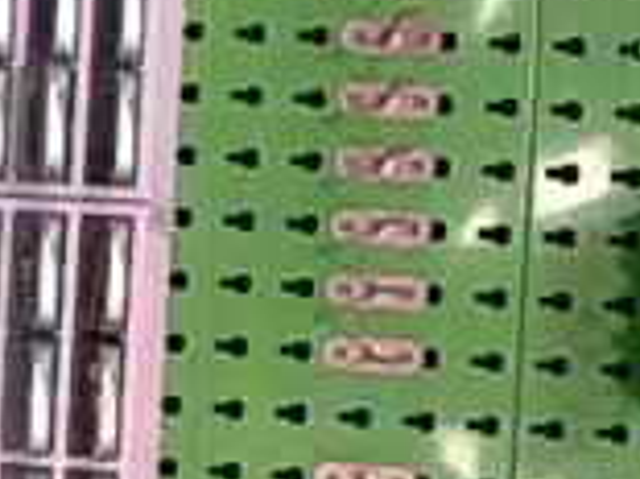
The camera is separated from the point at x=604, y=187 by 72.6 cm.
Taking depth into account, the point at x=522, y=97 and the point at x=604, y=187 are 9.5 cm apart.
The point at x=522, y=97 is at a depth of 72.8 cm.
In camera coordinates, the point at x=609, y=10 has a depth of 73.7 cm.
From the lens, the point at x=452, y=6 is about 73.1 cm away.
